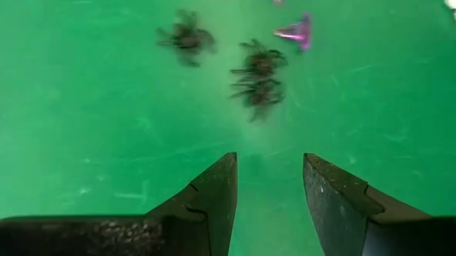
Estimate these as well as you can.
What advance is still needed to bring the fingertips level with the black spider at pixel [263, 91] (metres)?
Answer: Roughly 0.057 m.
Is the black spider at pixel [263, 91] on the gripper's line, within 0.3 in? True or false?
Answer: False.
